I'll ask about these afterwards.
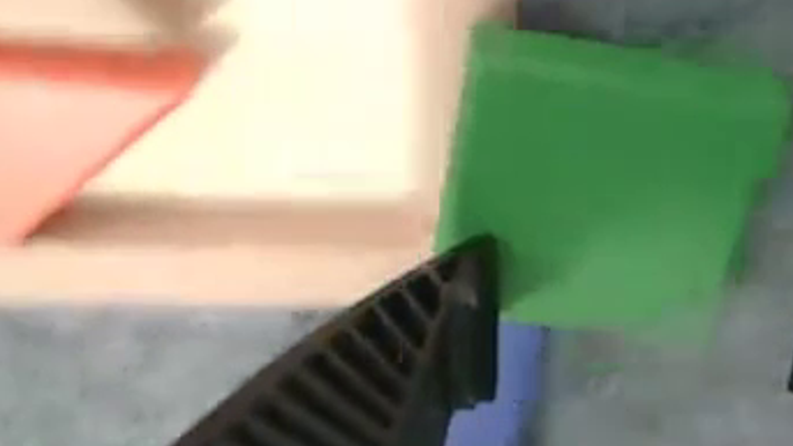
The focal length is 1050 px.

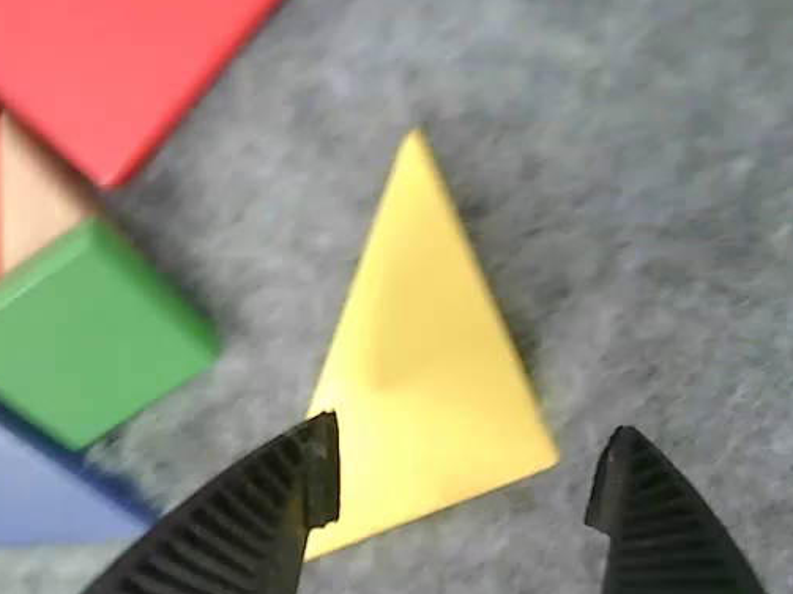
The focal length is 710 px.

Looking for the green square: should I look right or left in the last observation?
left
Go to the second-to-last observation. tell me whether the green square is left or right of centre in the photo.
right
